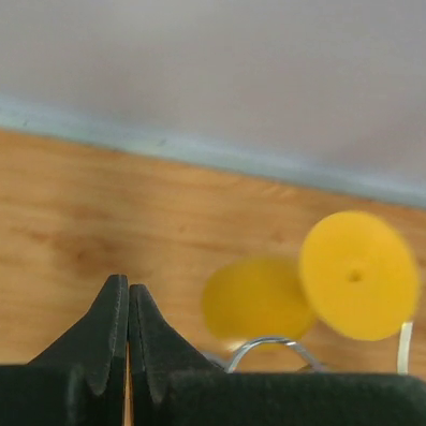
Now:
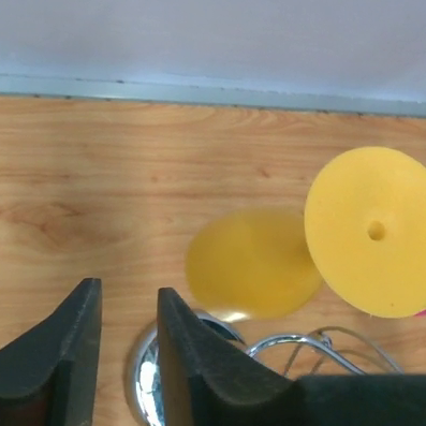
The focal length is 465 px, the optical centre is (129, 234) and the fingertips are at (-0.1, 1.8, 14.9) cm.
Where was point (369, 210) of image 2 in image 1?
[349, 259]
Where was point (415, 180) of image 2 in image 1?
[386, 240]
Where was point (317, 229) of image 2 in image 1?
[307, 269]
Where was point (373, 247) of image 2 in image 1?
[351, 287]
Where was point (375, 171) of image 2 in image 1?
[355, 230]
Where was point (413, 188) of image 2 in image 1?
[384, 246]
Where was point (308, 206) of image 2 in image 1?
[302, 251]
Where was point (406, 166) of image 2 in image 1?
[380, 230]
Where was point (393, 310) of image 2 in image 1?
[362, 334]
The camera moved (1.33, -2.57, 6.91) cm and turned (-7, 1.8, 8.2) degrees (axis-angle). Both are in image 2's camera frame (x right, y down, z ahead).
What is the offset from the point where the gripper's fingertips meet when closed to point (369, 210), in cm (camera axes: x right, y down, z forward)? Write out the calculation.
Same point in image 1: (349, 259)
Lens distortion: small
Without the rotation = (349, 259) rotated by (7, -1.8, -8.2) degrees = (330, 172)
Parallax in x = 330 - 369 = -39 px
Pixels from centre = 330 - 129 = 201 px
Depth = (focal length * move right - pixels from centre * move ahead) / parallax = (465 * 1.33 - 201 * 6.91) / (-39) = (618.45 - 1388.91) / (-39) = -770.46 / (-39) = 19.8 cm
Right of the camera = (x - centre x) * depth / focal length = (369 - 129) * 19.8 / 465 = 10.2 cm
Down from the camera = (y - centre y) * depth / focal length = (210 - 234) * 19.8 / 465 = -1.0 cm
Offset = (right, down, depth) - fingertips = (10.2, -1.0, 19.8) - (-0.1, 1.8, 14.9) = (10.3, -2.8, 4.9) cm
Would closing now pinch that exact spot? no
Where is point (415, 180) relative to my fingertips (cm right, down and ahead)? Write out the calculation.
Same point in image 1: (386, 240)
Lens distortion: small
Without the rotation = (386, 240) rotated by (7, -1.8, -8.2) degrees = (364, 148)
Parallax in x = 364 - 415 = -51 px
Pixels from centre = 364 - 129 = 235 px
Depth = (focal length * move right - pixels from centre * move ahead) / parallax = (465 * 1.33 - 235 * 6.91) / (-51) = (618.45 - 1623.85) / (-51) = -1005.4 / (-51) = 19.7 cm
Right of the camera = (x - centre x) * depth / focal length = (415 - 129) * 19.7 / 465 = 12.1 cm
Down from the camera = (y - centre y) * depth / focal length = (180 - 234) * 19.7 / 465 = -2.3 cm
Offset = (right, down, depth) - fingertips = (12.1, -2.3, 19.7) - (-0.1, 1.8, 14.9) = (12.2, -4.1, 4.8) cm
Would closing now pinch that exact spot? no
